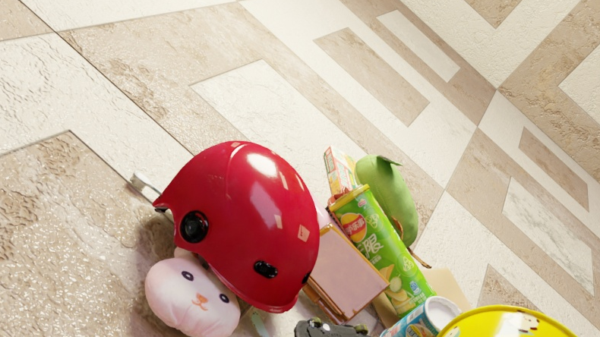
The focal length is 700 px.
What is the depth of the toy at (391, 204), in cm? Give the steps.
Opposite edges: (356, 162), (430, 267)
Real size parallel to the image plane ≈ 22.5 cm
Size in the image = √((430 - 356)² + (267 - 162)²) = 128 px
Depth = focal length · real size / size in the image = 700 · 22.5 / 128 = 123.0 cm
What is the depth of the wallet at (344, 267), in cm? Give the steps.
Opposite edges: (320, 228), (380, 294)
Real size parallel to the image plane ≈ 12.7 cm
Size in the image = √((380 - 320)² + (294 - 228)²) = 89 px
Depth = focal length · real size / size in the image = 700 · 12.7 / 89 = 99.9 cm
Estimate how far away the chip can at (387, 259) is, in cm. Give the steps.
Opposite edges: (345, 193), (418, 305)
Real size parallel to the image plane ≈ 20.9 cm
Size in the image = √((418 - 345)² + (305 - 193)²) = 134 px
Depth = focal length · real size / size in the image = 700 · 20.9 / 134 = 109.2 cm
